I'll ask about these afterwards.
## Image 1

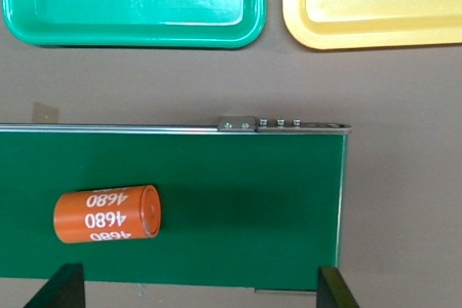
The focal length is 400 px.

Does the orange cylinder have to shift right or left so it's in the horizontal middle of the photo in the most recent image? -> right
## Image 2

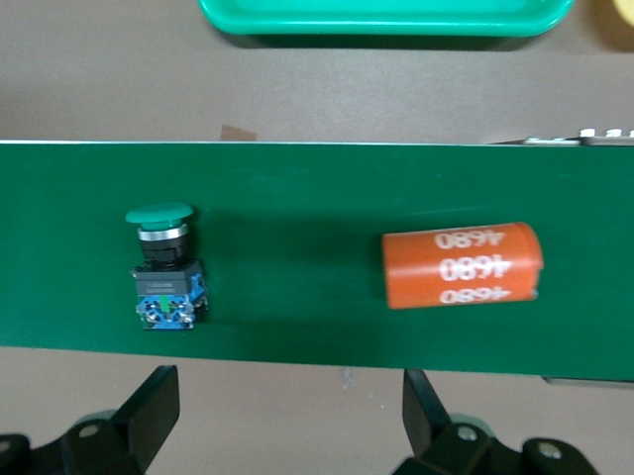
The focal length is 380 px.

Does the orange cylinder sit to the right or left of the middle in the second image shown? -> right
